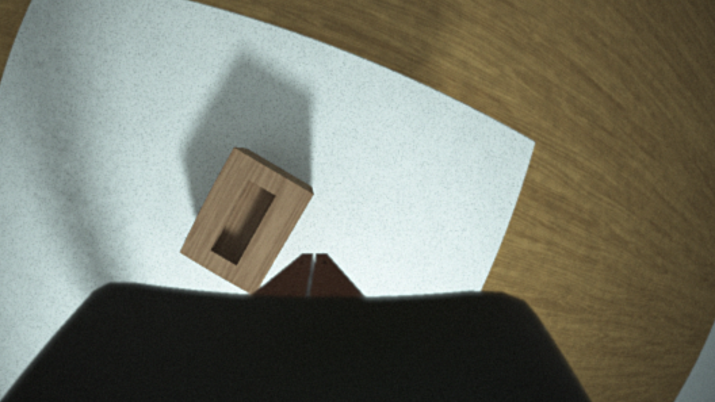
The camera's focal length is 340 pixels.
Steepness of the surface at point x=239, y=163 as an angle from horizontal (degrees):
0
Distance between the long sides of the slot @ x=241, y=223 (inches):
1.3
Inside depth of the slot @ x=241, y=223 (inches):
0.8
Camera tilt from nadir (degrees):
12
